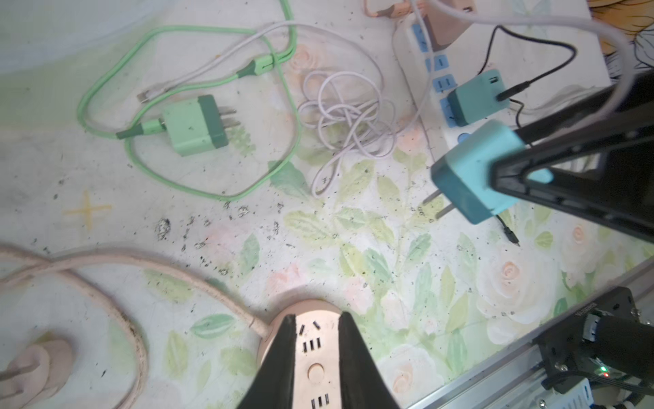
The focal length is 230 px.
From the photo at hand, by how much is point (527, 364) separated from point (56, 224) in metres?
0.537

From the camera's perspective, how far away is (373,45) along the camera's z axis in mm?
290

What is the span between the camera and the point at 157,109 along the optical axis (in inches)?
8.59

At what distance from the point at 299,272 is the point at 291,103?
0.169 metres

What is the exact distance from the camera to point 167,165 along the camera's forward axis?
0.709 ft

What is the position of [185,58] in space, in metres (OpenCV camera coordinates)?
(-0.133, -0.129, 0.230)

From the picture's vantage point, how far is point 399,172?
0.280 meters

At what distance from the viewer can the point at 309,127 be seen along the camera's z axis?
251 millimetres

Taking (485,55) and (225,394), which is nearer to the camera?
(225,394)

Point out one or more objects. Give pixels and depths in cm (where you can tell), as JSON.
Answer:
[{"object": "plug", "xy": [470, 177], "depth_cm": 13.1}, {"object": "tangled white cable", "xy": [350, 117]}, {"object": "green charger", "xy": [192, 125], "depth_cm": 20.0}, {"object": "white power strip", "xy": [414, 71], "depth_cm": 27.7}]

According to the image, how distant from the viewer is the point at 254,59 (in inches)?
9.16

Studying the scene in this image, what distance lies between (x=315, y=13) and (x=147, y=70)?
0.192 meters

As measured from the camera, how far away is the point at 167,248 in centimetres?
20.9

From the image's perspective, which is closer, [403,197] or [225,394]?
[225,394]

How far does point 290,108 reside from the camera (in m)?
0.253

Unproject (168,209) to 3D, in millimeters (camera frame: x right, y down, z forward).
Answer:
(-139, 11, 212)

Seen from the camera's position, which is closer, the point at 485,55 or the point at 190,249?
the point at 190,249

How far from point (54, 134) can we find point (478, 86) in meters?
0.398
